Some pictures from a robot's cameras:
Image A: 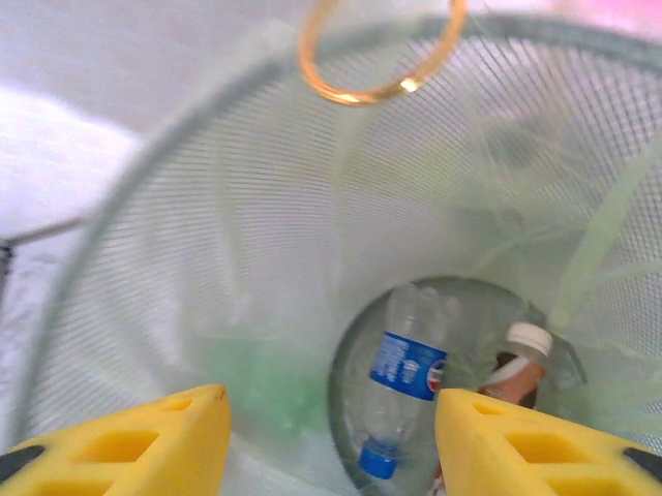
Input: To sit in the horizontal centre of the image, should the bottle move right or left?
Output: left
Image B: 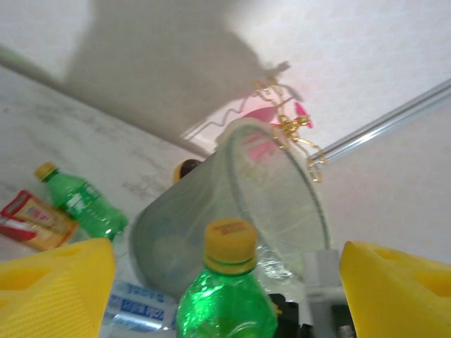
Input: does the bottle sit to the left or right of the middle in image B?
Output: left
